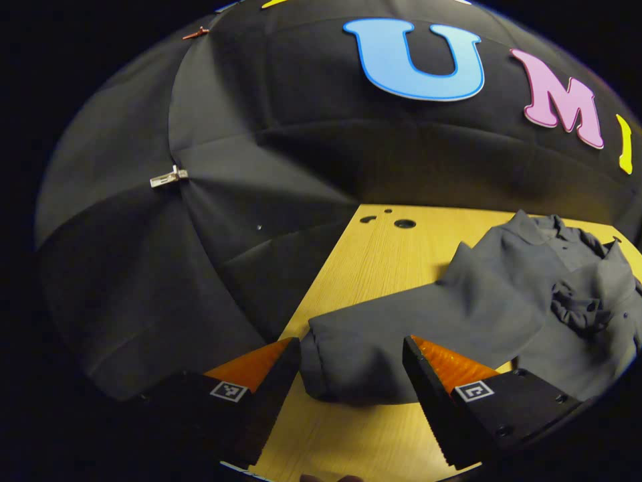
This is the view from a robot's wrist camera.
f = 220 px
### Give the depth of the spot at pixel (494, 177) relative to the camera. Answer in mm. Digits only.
415

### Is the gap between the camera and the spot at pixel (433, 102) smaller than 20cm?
no

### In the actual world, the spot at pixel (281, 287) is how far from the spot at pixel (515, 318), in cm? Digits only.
62.7

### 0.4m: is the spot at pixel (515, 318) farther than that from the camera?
no

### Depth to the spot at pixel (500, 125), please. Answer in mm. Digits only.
304

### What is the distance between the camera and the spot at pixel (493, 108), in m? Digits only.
0.280

